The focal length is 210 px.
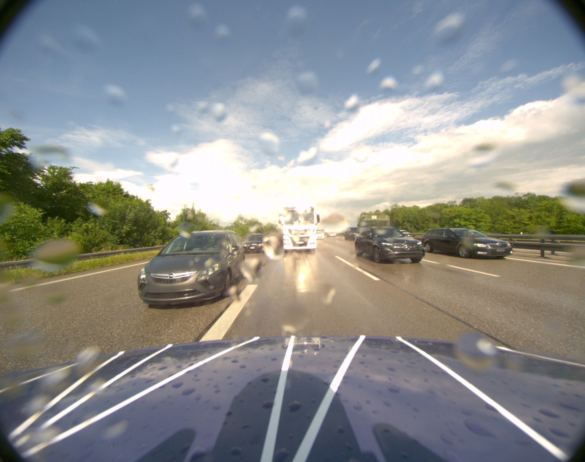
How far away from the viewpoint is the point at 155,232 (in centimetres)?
2092

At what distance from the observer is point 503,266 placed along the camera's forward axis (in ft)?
26.9

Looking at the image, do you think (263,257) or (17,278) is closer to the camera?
(17,278)

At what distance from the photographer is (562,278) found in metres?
6.24

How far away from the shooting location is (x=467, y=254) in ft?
31.5

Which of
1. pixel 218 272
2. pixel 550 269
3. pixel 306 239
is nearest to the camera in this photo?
pixel 218 272

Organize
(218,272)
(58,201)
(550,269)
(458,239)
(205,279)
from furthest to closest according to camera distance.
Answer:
(58,201) → (458,239) → (550,269) → (218,272) → (205,279)

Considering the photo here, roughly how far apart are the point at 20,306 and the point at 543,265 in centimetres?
1722

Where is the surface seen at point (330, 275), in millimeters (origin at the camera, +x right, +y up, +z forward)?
(1377, -1560, 7681)

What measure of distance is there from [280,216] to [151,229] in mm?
14478

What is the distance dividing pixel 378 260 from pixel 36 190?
23581 mm

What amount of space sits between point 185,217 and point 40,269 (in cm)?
2032

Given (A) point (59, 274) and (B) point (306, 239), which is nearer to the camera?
(A) point (59, 274)

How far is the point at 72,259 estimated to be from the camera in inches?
393

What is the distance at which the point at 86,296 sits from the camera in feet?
19.3

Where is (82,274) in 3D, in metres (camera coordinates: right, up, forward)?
(-9.99, -1.93, 9.73)

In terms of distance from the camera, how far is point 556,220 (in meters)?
41.1

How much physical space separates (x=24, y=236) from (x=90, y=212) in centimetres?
913

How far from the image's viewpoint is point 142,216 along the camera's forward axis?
18.9 meters

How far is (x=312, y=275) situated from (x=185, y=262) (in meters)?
4.46

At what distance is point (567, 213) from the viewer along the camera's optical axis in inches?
1563

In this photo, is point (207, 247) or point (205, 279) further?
point (207, 247)

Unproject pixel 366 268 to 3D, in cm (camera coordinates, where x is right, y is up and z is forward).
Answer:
(302, -146, 852)
